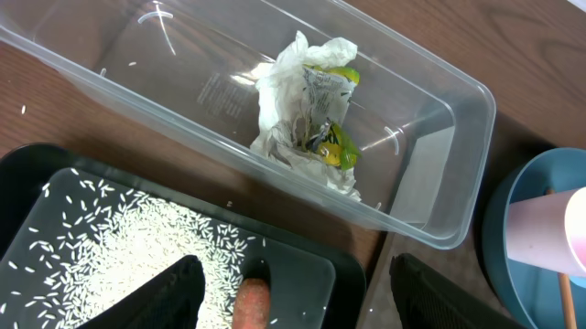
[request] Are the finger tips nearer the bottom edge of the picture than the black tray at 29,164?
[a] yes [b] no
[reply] [a] yes
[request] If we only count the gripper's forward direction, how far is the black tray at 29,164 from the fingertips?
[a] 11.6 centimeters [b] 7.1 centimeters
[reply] [a] 11.6 centimeters
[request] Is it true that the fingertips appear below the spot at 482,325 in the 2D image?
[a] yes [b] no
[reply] [b] no
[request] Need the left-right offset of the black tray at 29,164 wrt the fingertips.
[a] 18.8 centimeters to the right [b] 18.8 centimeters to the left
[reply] [b] 18.8 centimeters to the left
